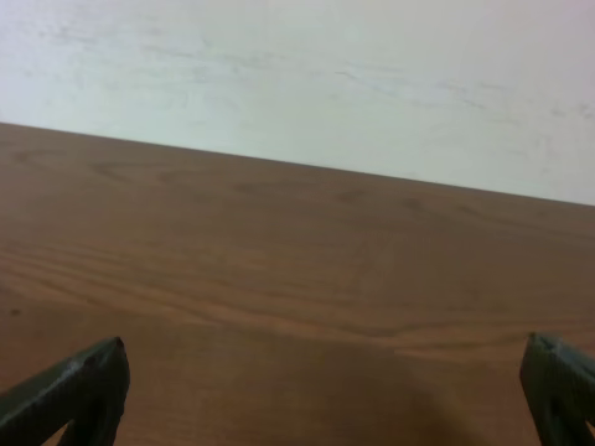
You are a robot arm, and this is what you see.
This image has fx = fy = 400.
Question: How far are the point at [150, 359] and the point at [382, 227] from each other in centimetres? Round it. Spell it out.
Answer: twenty-nine centimetres

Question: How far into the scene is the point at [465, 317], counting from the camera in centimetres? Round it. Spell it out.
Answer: thirty-five centimetres

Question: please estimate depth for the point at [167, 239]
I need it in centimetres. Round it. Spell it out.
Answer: forty-two centimetres

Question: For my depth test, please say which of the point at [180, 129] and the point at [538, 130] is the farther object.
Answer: the point at [180, 129]

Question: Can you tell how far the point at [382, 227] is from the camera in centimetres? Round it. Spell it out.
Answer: forty-eight centimetres

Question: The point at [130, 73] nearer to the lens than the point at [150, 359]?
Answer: no

